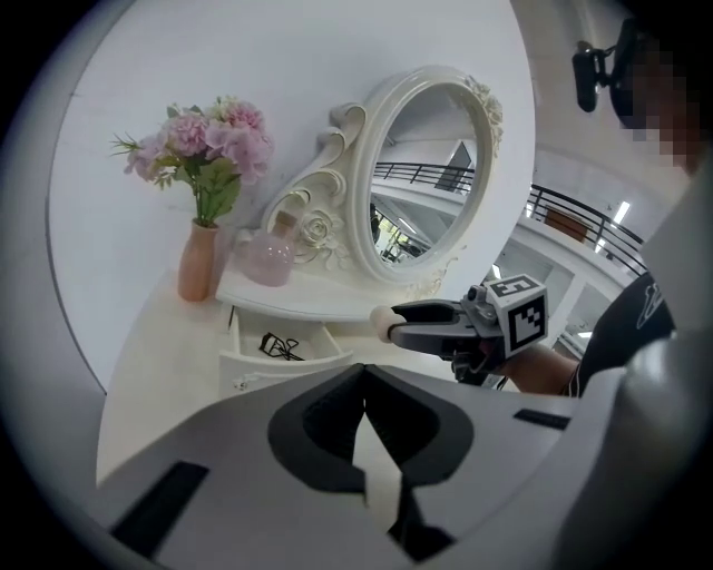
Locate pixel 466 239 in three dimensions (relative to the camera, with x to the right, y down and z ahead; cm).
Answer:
(41.6, -17.2, 57.3)

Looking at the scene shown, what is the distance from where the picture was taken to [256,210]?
268 millimetres

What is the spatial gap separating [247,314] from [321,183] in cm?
24.6

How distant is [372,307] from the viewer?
405 millimetres

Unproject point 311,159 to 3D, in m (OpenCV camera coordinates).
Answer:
(-0.086, -0.232, 0.265)

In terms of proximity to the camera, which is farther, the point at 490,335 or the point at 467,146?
the point at 467,146

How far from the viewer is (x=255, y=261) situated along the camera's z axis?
0.22 m

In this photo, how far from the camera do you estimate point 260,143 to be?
129 millimetres

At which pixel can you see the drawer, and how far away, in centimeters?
(279, 362), 15.9 centimeters

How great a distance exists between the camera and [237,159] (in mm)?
124

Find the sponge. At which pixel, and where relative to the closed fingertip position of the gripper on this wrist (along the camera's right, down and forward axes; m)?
(381, 323), offset (0.022, -0.004, 0.097)

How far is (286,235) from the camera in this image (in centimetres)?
24.0

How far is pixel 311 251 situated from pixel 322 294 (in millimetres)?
88

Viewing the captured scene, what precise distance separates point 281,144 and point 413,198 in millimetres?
4524

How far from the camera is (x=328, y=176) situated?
26.0 centimetres

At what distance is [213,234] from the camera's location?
205mm

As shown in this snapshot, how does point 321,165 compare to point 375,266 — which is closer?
point 321,165

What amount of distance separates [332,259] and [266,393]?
319 millimetres

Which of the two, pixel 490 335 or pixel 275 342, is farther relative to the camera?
pixel 275 342
